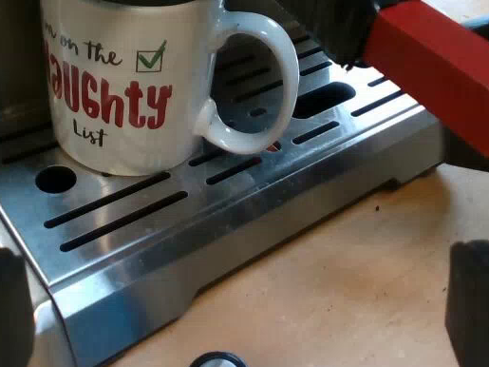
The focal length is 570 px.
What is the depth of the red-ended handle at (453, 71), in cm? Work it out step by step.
Real size ≈ 2.3 cm
Endpoints: (426, 107), (481, 37)
Apparent size = √((481 - 426)² + (107 - 37)²) = 89 px
Depth = focal length × real size / apparent size = 570 × 2.3 / 89 = 14.7 cm
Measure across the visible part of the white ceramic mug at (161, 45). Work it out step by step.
Real size ≈ 10.7 cm
Endpoints: (46, 56), (287, 35)
Apparent size = √((287 - 46)² + (56 - 35)²) = 242 px
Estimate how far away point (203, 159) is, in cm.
30.5
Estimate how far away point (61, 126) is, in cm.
28.0
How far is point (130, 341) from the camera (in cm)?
26.8
